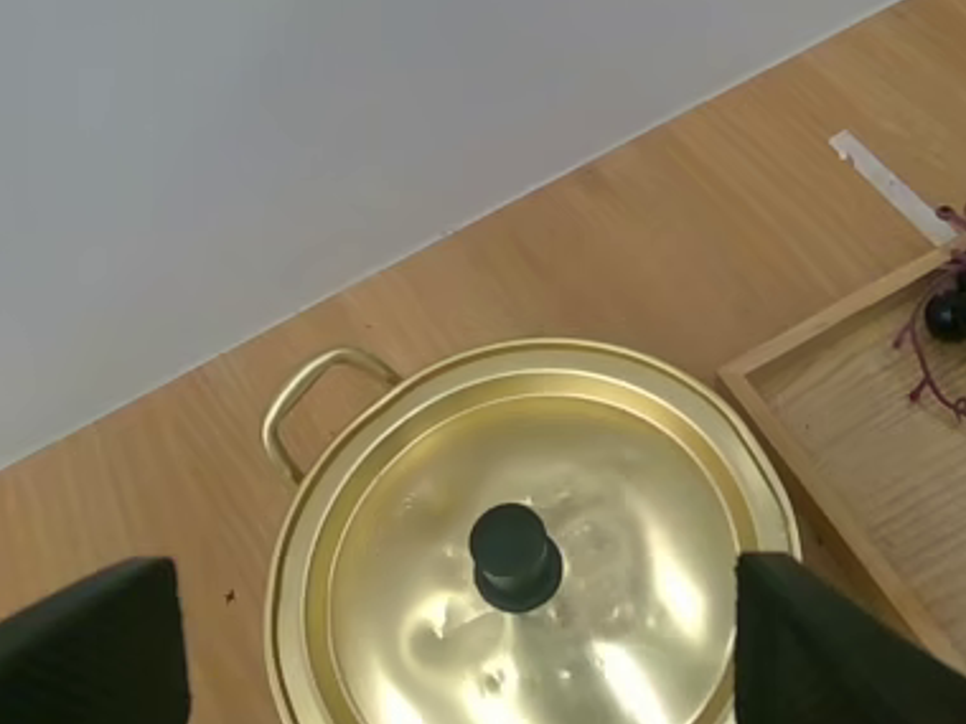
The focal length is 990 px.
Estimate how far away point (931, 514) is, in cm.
36.6
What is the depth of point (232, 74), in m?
0.36
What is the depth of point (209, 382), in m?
0.46
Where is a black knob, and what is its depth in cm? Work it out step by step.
Position in the image: (512, 549)
Endpoints: (516, 504), (516, 610)
Apparent size = 610 − 504 = 106 px
Physical size ≈ 3.3 cm
Distance from the camera = focal length × physical size ÷ apparent size = 990 × 3.3 ÷ 106 = 30.8 cm
